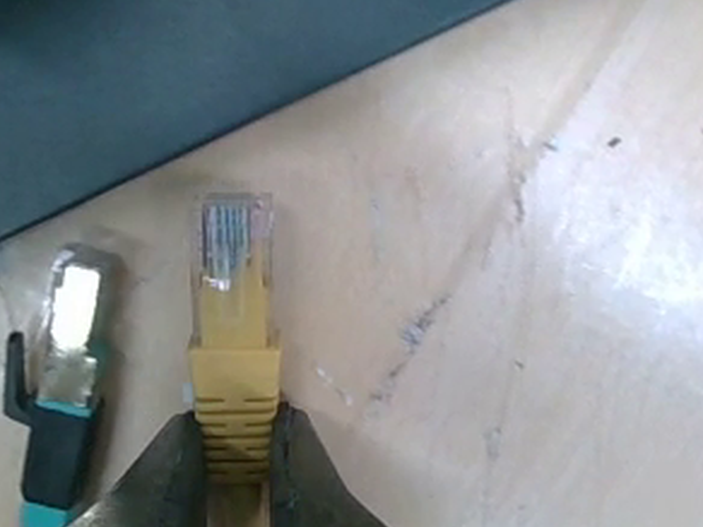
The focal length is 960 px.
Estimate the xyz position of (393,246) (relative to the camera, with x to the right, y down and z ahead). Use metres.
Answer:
(0.006, -0.002, 0.147)

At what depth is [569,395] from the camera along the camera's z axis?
15.3 centimetres

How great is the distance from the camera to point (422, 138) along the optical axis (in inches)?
5.70

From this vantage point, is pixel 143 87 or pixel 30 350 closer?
pixel 143 87

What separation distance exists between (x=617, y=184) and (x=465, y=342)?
0.109 feet

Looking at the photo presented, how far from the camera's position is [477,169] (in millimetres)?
146

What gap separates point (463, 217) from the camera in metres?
0.147

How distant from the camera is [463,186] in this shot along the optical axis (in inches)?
5.77

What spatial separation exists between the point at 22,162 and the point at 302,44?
38 millimetres

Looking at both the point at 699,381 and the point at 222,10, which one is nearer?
the point at 222,10

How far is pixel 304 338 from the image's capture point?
0.147 meters

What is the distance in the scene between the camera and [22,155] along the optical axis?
0.119 meters

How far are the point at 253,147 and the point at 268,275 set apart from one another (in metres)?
0.021

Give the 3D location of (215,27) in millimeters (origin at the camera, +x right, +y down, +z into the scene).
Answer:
(-17, -29, 118)

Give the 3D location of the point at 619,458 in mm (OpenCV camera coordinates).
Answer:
(43, 31, 155)

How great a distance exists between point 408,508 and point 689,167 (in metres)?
0.069

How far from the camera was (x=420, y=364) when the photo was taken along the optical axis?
14.9cm

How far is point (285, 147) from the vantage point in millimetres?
143

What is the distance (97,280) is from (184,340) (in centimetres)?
1.6

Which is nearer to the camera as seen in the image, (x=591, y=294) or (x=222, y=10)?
(x=222, y=10)
